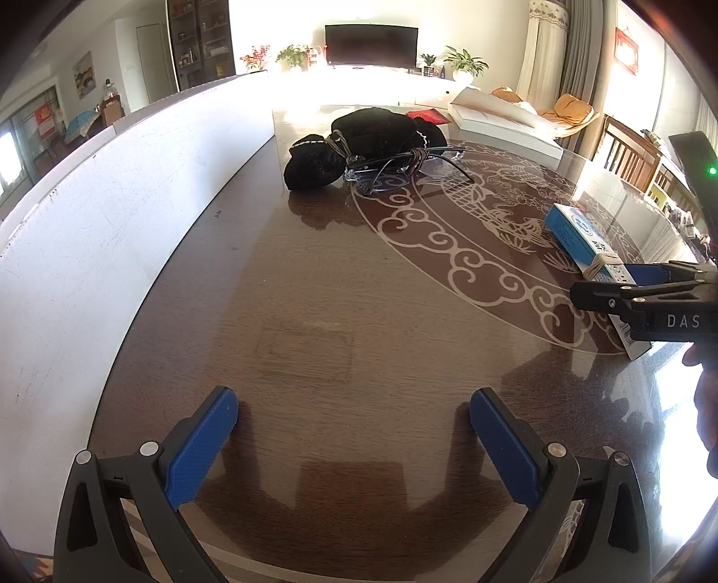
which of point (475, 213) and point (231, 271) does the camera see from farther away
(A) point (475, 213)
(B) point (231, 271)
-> A
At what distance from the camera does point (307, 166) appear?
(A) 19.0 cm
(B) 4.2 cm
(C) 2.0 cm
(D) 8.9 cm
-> A
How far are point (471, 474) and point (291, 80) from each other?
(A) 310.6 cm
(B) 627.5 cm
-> A
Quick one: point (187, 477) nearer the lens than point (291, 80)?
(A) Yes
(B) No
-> A
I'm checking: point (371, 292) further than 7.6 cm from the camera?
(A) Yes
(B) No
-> A
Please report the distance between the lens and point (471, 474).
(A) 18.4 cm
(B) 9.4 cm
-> B
